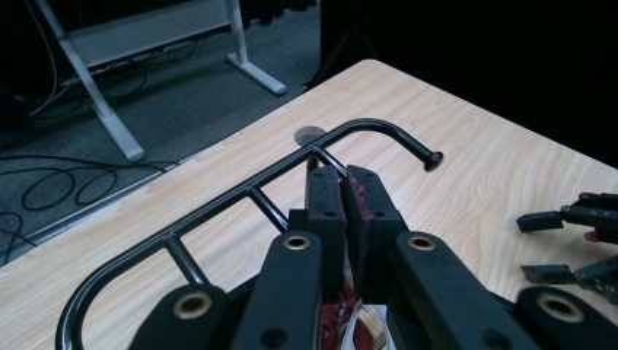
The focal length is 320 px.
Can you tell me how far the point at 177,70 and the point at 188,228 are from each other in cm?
182.6

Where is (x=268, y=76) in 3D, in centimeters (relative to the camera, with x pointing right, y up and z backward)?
(-21.0, 51.4, -164.5)

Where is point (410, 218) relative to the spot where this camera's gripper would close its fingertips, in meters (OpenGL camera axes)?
(0.110, -0.043, -0.261)

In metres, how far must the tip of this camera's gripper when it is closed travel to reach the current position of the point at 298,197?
0.282

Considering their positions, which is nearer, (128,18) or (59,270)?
(59,270)

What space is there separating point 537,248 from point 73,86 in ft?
6.593

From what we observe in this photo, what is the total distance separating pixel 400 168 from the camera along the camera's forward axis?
1.400ft

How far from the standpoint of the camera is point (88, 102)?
1544mm

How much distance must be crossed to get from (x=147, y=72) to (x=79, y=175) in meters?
0.745

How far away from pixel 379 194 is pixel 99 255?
35.8cm

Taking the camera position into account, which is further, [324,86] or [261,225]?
[324,86]

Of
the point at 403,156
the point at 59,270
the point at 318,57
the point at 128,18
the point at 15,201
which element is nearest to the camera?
the point at 59,270

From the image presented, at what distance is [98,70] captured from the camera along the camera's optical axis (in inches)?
65.90

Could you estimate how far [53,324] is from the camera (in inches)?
11.52

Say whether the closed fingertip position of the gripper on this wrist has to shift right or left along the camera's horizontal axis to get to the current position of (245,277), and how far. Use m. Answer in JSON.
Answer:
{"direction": "left", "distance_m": 0.075}

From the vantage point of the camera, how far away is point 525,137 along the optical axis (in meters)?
0.469

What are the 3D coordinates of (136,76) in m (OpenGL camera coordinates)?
(-0.932, 0.532, -1.694)

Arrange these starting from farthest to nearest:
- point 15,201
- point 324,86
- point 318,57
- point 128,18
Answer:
point 318,57
point 128,18
point 15,201
point 324,86

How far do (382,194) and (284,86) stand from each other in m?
1.579

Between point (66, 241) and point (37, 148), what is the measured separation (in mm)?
1339

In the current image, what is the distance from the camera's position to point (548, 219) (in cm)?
33.6

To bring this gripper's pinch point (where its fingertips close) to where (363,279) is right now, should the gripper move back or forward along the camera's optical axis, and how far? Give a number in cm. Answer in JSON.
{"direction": "back", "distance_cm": 3.1}

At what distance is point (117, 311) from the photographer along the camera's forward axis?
30.1 cm

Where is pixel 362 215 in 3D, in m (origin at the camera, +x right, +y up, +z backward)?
(0.014, -0.010, -0.081)

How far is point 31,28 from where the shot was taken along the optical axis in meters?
1.327

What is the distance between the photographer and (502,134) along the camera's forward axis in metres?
0.472

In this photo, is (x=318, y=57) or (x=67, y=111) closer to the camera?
(x=67, y=111)
